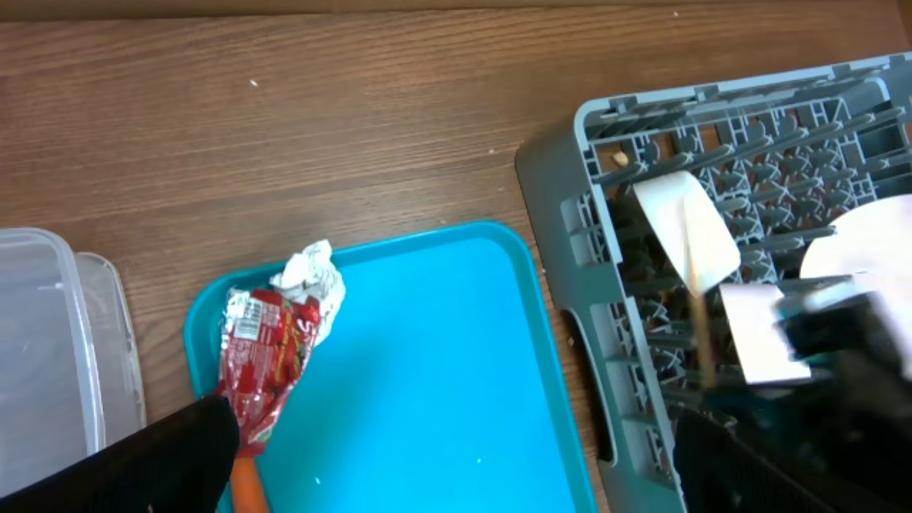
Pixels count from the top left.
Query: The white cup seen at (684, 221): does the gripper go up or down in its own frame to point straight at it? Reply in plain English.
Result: It's down.
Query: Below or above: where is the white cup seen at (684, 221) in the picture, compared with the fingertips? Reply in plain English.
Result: In the picture, the white cup seen at (684, 221) is above the fingertips.
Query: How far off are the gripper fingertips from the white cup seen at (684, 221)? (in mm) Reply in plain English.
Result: The gap is 362 mm.
